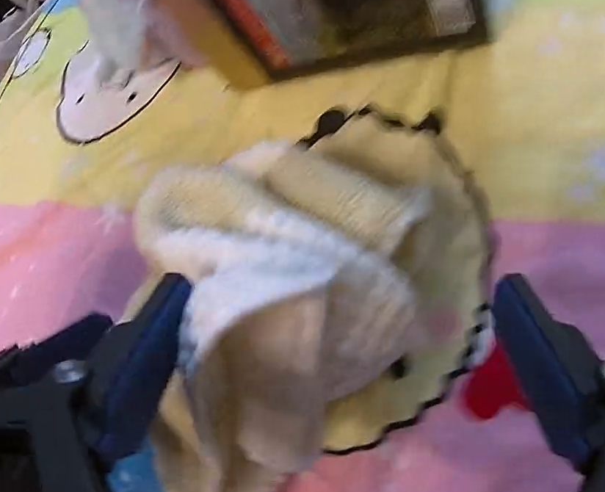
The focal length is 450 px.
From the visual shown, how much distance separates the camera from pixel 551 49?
171 millimetres

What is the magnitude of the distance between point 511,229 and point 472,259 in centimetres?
1.9

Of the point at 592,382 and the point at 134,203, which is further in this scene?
the point at 134,203

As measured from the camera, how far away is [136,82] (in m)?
0.301

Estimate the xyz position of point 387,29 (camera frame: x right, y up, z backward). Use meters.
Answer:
(0.037, 0.096, -0.181)

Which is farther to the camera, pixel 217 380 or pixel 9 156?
pixel 9 156

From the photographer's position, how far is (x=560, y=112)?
16.1 cm

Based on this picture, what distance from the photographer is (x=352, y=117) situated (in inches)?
8.02

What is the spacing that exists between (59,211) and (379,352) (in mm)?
244

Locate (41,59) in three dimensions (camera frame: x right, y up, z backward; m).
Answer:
(-0.282, 0.180, -0.389)

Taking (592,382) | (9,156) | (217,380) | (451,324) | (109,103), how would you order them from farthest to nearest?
(9,156), (109,103), (451,324), (217,380), (592,382)

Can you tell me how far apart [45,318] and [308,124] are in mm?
196

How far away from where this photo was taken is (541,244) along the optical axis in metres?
0.149

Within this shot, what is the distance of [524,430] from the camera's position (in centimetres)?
12.9

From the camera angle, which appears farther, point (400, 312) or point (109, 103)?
point (109, 103)

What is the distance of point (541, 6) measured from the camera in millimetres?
181

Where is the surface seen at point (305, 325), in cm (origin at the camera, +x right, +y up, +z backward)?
(0.0, -2.0, -11.3)

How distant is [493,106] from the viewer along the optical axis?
0.576ft

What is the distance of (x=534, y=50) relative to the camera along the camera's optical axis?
0.575ft

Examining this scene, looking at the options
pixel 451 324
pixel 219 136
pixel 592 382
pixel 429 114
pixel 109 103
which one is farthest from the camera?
pixel 109 103

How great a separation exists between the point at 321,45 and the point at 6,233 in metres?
0.274

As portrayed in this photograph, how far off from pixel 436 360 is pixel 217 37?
0.175 metres

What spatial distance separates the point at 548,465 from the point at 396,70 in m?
0.184
